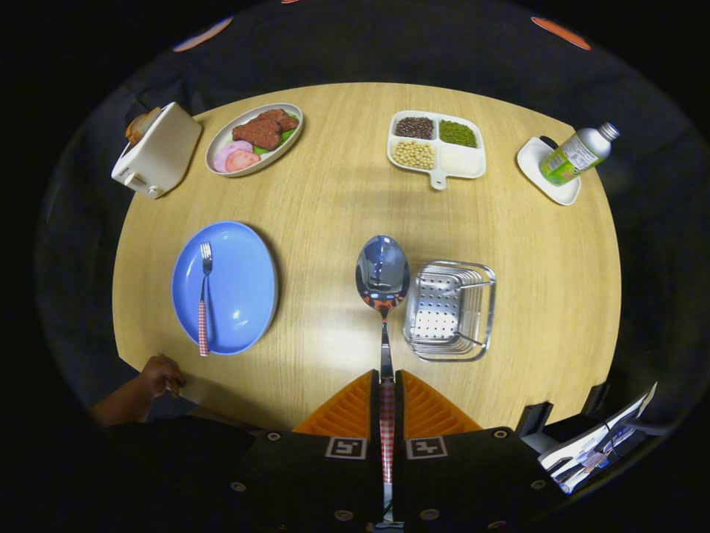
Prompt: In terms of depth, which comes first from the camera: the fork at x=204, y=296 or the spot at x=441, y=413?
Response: the spot at x=441, y=413

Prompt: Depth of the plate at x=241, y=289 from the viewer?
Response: 32.3 centimeters

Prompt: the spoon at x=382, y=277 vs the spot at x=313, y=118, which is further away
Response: the spot at x=313, y=118

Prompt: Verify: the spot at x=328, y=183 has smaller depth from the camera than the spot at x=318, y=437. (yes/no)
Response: no

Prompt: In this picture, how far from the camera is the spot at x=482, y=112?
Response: 33.1 centimeters

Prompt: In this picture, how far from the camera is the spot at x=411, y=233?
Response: 30.8 centimeters

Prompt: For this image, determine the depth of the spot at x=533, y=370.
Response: 24.5 centimeters

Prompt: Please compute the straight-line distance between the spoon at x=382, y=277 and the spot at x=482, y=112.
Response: 44.9 centimeters

